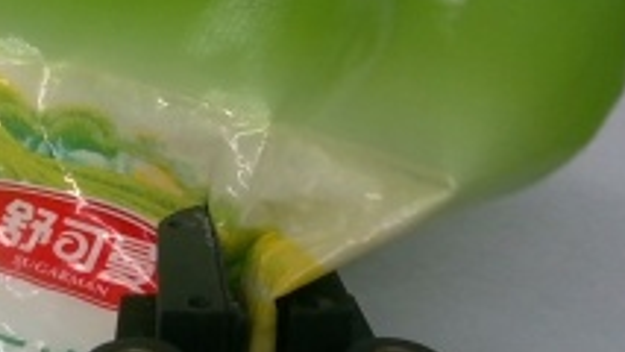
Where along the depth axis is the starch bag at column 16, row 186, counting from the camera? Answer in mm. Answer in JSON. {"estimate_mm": 120}
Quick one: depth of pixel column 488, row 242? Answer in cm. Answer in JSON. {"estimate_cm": 11.1}
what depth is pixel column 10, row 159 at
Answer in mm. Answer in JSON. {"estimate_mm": 124}
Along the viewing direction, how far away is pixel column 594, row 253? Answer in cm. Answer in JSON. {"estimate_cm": 11.7}
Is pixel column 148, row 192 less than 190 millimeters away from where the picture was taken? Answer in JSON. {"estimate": true}
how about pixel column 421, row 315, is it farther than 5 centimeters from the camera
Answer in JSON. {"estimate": true}
